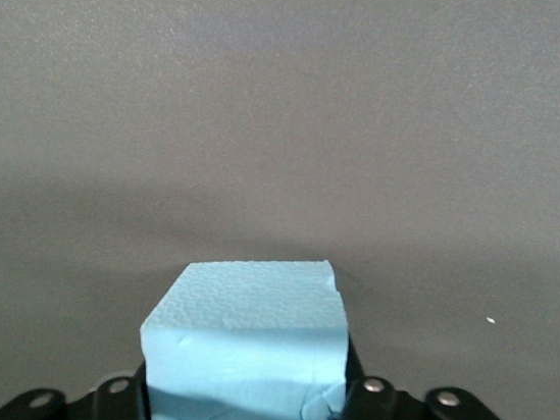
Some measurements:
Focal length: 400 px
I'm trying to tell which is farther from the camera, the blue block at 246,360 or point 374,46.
point 374,46
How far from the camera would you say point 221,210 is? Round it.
16cm
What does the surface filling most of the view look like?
It is a plain, grey surface with a fine speckled texture and soft shadows.
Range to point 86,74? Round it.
15cm
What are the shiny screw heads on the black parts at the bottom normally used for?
fastening parts together
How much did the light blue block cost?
can't tell from the photo
